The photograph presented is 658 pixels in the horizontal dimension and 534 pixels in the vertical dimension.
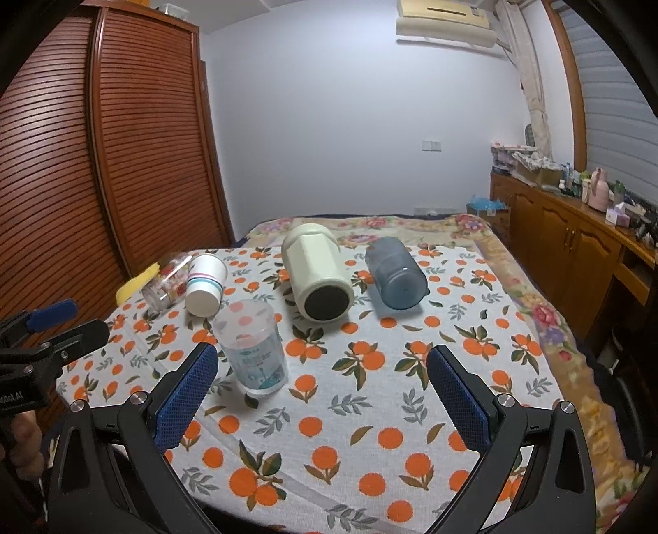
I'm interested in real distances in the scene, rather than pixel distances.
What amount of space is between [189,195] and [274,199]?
4.208 ft

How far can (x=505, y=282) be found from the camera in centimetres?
74.8

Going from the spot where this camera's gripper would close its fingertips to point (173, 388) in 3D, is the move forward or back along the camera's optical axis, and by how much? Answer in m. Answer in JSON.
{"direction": "back", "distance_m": 0.058}

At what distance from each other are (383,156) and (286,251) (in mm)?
1967

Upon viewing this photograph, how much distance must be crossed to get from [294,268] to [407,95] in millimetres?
2135

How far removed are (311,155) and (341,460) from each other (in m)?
2.25

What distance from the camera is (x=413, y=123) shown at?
1.78 m

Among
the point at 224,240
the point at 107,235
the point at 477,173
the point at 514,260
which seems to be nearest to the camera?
the point at 107,235

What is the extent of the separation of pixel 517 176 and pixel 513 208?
0.853 feet

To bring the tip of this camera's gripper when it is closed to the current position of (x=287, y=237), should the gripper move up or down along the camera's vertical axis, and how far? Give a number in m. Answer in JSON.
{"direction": "up", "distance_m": 0.088}

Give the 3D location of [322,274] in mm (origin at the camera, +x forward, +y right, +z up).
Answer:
(283, 0, -2)

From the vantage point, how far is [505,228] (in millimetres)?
1562

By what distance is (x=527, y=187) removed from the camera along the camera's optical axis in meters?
1.26

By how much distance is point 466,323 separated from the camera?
27.7 cm

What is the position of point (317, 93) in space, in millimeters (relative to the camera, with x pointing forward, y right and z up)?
(1776, -42, 1531)

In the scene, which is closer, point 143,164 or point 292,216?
point 143,164

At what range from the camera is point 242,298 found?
380 millimetres

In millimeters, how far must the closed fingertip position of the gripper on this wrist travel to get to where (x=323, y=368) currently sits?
137

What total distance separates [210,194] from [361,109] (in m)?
1.44

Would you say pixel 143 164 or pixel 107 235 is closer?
pixel 107 235

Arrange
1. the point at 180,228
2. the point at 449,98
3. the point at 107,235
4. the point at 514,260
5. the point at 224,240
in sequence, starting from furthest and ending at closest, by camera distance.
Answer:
the point at 449,98 > the point at 224,240 > the point at 180,228 > the point at 514,260 > the point at 107,235

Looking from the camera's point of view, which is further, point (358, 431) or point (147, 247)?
point (147, 247)

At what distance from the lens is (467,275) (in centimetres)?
37.2

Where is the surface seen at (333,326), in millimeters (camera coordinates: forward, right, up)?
(306, 13, -67)

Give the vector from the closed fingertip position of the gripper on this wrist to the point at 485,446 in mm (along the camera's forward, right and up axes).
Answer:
(-78, 48, -16)

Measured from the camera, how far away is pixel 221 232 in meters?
1.41

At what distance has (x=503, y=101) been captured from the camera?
144.3 cm
